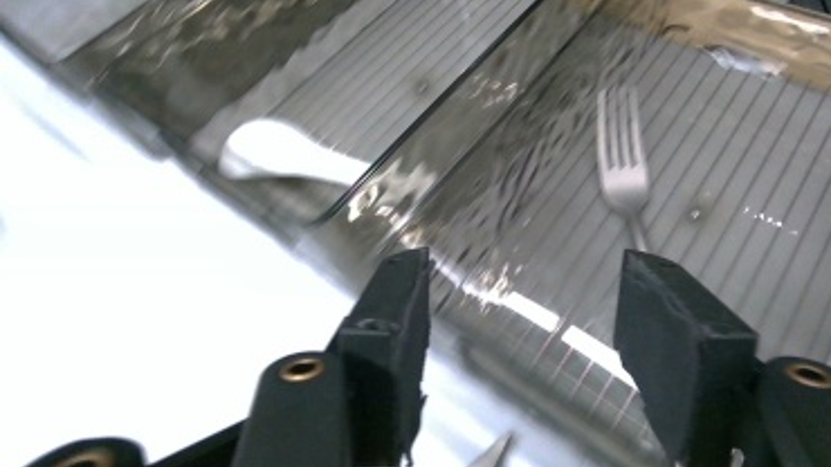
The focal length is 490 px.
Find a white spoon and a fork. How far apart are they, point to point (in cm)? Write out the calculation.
White spoon: at (279, 149), depth ≈ 28.1 cm
Fork: at (623, 167), depth ≈ 25.3 cm
Gap across the image ≈ 19.0 cm
Depth gap = 28.1 − 25.3 = 2.8 cm
Straight-line distance = √(gap across the image² + depth gap²) = √(19.0² + 2.8²) = 19.2 cm
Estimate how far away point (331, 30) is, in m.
0.34
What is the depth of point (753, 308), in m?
0.21
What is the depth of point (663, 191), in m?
0.25
